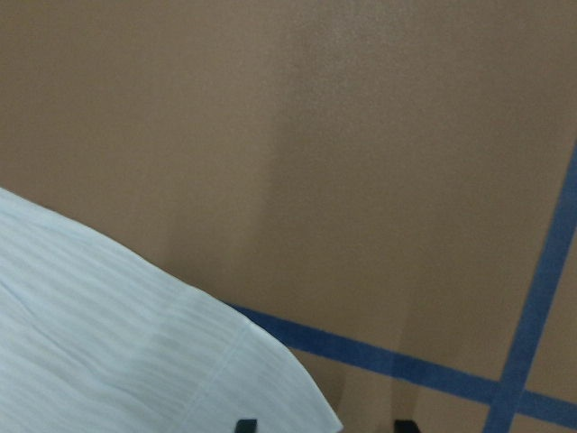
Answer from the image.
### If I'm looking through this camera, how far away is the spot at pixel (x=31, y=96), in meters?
Its depth is about 0.161 meters.

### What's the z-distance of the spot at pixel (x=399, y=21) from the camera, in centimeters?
Close to 16.0 centimeters.

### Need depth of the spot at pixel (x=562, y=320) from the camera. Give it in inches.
6.4 inches or so.

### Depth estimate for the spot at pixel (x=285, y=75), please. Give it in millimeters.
Approximately 160 millimeters.

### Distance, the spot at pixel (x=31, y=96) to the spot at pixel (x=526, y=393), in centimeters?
About 22.6 centimeters, straight-line.

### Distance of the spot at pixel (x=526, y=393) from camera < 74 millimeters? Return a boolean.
False

